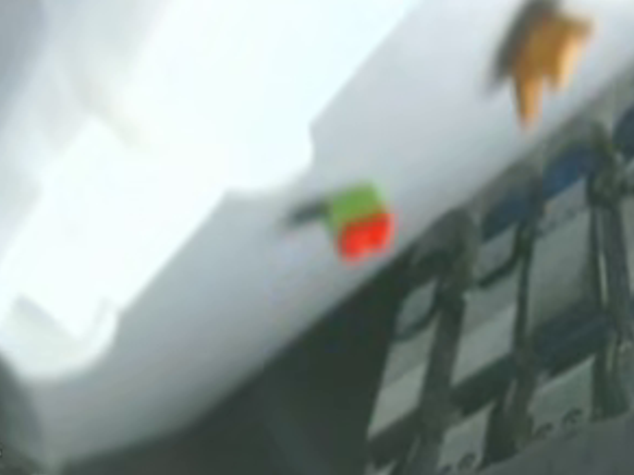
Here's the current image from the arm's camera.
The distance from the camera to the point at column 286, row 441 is 69.6 cm.
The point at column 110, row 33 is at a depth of 17.6 cm.
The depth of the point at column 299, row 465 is 69.0 cm.
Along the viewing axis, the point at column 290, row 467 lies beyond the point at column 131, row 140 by 51.1 cm.
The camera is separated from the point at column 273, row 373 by 70.2 cm.
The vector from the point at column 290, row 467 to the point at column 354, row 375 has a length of 11.7 cm.
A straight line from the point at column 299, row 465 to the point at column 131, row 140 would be 56.5 cm long.
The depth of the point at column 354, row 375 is 66.8 cm.
